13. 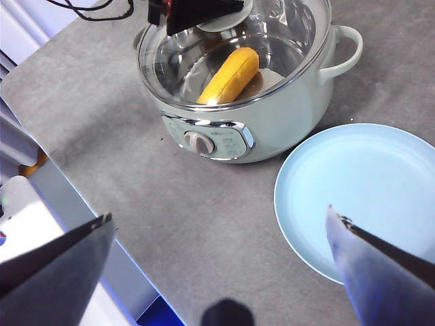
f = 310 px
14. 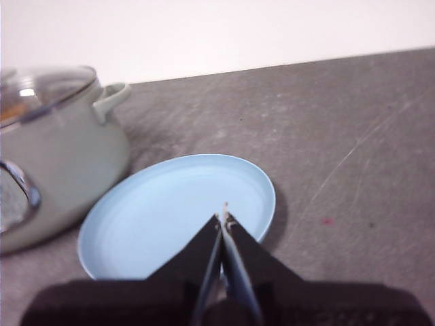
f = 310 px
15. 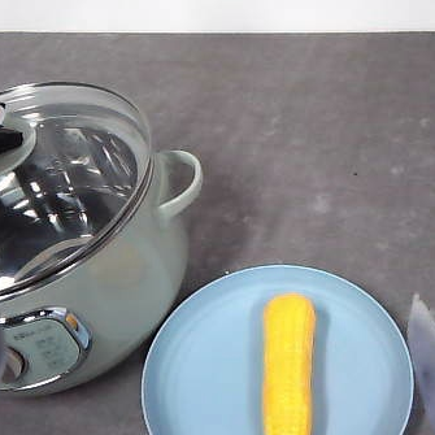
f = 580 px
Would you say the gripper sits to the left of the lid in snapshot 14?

no

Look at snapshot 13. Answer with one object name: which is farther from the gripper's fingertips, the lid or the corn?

the lid

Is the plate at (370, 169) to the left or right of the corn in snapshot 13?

right

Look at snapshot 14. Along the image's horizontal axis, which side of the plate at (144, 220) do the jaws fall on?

right

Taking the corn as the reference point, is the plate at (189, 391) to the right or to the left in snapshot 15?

left

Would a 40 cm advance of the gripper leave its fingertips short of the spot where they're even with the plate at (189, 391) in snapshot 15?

no

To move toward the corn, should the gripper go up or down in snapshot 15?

down

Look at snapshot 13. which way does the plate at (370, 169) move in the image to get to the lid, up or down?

up

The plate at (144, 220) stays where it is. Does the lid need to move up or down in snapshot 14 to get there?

down

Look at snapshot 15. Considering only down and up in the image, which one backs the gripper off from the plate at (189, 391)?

up

